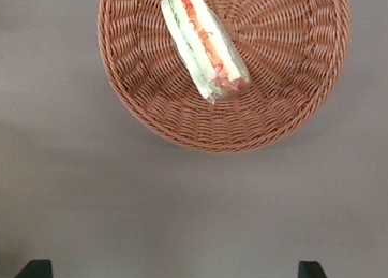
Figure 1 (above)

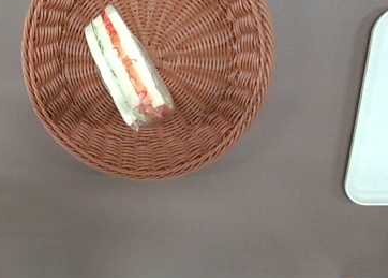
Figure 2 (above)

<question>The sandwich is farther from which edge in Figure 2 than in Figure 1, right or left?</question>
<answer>right</answer>
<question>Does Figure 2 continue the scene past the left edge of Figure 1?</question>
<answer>no</answer>
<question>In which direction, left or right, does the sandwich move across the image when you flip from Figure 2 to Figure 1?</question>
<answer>right</answer>
